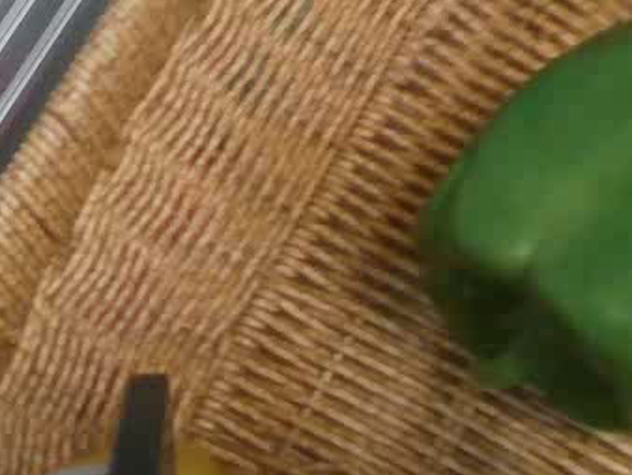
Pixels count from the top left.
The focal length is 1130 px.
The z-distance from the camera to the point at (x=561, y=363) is 24.3 centimetres.
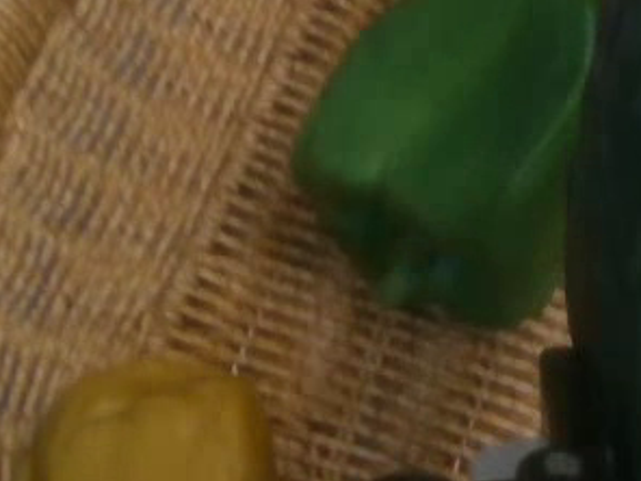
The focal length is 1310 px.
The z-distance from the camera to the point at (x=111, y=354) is 34.8 centimetres.
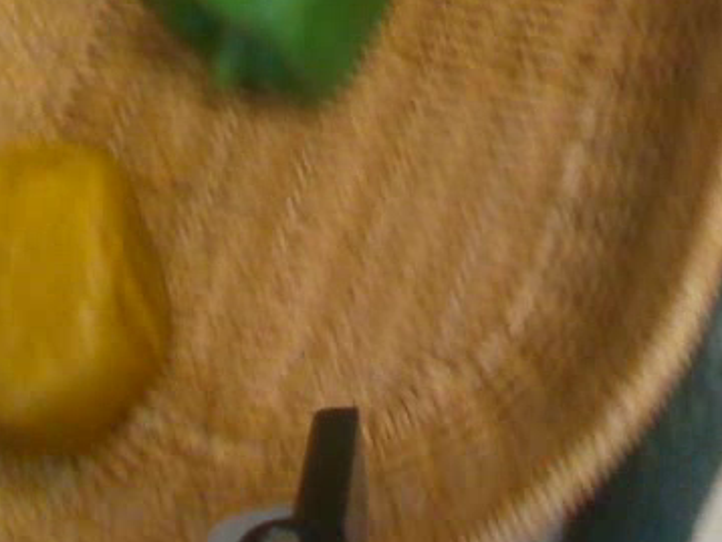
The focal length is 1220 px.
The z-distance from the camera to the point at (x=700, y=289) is 28.0 centimetres.
